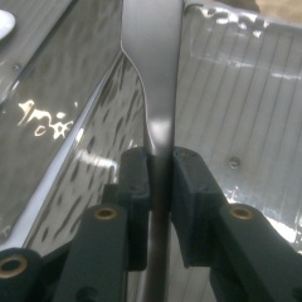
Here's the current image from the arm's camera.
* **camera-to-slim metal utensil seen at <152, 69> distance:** 3.2 inches
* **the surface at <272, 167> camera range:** 7.5 inches
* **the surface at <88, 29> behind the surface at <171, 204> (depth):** 3.3 inches
